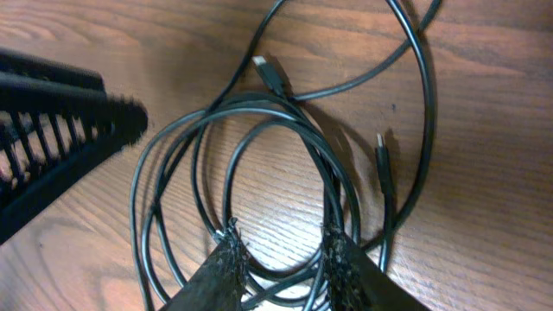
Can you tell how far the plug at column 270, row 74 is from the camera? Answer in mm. 192
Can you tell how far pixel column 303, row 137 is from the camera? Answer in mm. 168
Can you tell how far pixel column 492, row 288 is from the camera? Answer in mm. 130
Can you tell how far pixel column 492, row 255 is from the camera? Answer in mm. 131
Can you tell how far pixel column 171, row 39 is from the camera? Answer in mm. 246
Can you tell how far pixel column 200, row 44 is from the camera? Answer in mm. 231
